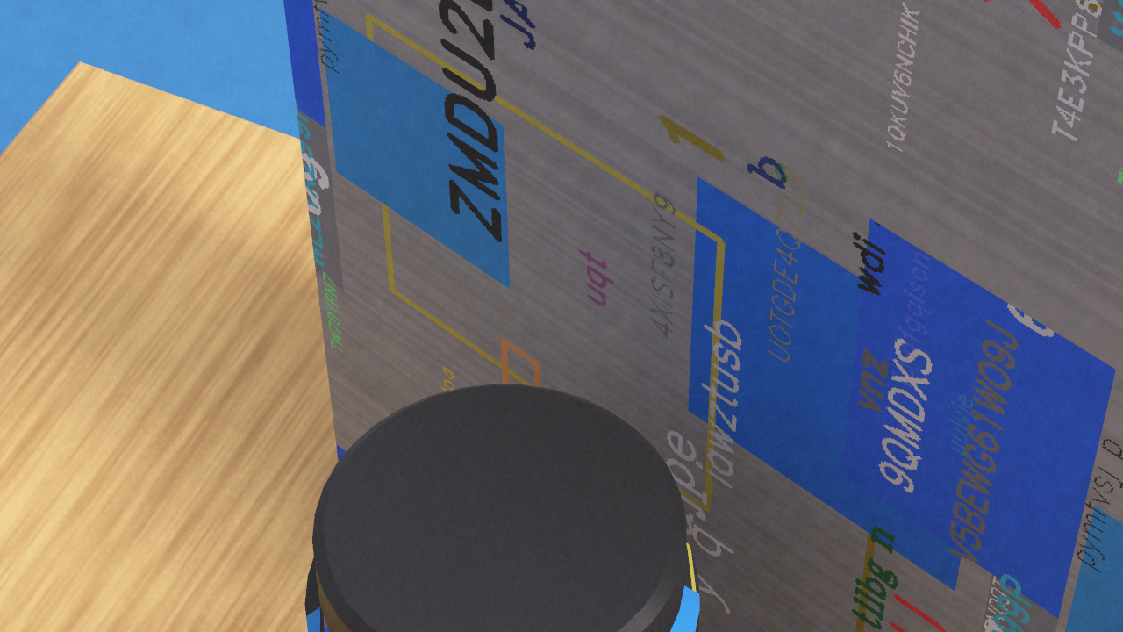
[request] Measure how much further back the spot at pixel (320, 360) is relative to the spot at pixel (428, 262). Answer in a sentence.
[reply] The difference in camera distance, the spot at pixel (320, 360) minus the spot at pixel (428, 262), is 13.1 centimeters.
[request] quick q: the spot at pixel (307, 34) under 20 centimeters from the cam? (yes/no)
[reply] no
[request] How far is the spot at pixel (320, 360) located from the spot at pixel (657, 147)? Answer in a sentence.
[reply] The segment joining the spot at pixel (320, 360) and the spot at pixel (657, 147) has a length of 22.5 centimeters.
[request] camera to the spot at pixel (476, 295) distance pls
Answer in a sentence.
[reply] In this image, the depth of the spot at pixel (476, 295) is roughly 51.4 centimeters.
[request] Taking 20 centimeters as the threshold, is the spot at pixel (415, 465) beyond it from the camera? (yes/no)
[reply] yes
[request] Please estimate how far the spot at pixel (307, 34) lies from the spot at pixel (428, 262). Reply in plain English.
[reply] Straight-line distance, the spot at pixel (307, 34) to the spot at pixel (428, 262): 5.1 centimeters.
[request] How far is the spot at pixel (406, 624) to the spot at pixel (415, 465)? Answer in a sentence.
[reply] Going straight from the spot at pixel (406, 624) to the spot at pixel (415, 465) covers 3.1 centimeters.
